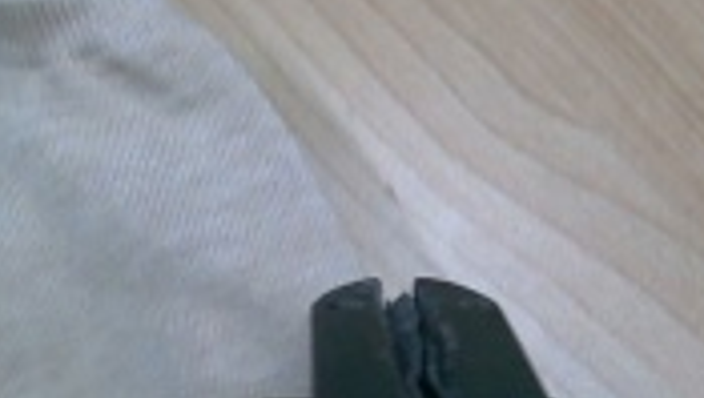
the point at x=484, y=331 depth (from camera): 9.1 cm
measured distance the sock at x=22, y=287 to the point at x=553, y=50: 10.4 cm
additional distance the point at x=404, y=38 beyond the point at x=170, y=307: 4.4 cm
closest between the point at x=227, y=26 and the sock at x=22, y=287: the sock at x=22, y=287
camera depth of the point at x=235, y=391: 11.7 cm
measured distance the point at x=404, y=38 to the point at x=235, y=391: 8.4 cm
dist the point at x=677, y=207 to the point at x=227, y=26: 9.3 cm
